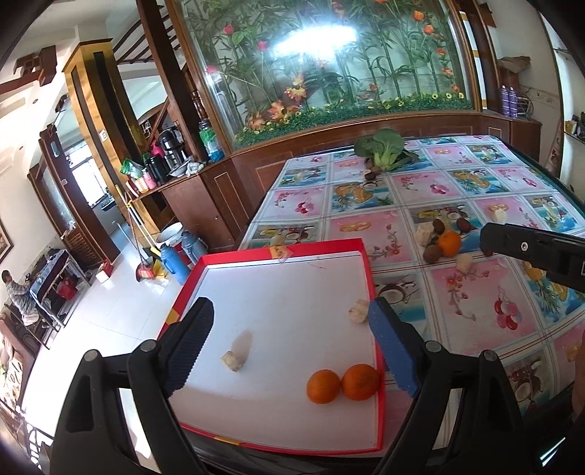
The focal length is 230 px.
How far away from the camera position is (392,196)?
1.259 feet

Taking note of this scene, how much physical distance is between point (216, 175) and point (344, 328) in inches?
53.70

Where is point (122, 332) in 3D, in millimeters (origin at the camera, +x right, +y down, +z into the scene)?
(-1344, 733, 1320)

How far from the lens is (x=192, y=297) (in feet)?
0.981

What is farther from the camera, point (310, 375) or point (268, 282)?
point (268, 282)

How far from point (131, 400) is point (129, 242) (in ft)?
8.844

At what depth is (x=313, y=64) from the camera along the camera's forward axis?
99.2 cm

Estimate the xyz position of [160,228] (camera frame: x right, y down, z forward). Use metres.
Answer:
(-1.150, -0.110, 1.760)

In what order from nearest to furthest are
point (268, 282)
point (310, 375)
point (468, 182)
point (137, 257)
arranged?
point (310, 375)
point (268, 282)
point (468, 182)
point (137, 257)

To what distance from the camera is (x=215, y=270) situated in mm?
339

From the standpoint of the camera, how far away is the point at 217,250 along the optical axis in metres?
1.676

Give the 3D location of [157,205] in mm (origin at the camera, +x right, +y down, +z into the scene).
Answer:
(-1184, -319, 1737)

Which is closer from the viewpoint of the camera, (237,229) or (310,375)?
(310,375)

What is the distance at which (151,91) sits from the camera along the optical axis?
11.326ft

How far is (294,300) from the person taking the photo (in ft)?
0.854

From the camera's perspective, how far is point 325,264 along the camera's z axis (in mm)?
295

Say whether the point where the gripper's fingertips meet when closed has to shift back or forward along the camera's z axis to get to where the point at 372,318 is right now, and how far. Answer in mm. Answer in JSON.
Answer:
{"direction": "back", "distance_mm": 29}

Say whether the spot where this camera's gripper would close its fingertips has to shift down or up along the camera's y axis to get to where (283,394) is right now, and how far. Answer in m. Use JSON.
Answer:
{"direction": "down", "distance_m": 0.105}

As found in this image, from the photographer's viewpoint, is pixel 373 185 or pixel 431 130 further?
pixel 431 130

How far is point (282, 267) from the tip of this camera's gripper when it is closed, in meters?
0.182

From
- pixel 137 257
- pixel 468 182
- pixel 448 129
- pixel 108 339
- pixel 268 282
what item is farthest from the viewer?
pixel 137 257

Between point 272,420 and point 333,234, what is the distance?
27.4cm

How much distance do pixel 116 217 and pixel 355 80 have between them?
3.964 metres

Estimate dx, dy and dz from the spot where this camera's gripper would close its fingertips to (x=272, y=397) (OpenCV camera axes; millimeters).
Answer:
(-15, 108, 38)

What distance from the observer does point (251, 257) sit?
0.326 m

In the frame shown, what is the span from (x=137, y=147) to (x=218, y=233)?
113.0 cm

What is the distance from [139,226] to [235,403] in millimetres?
2002
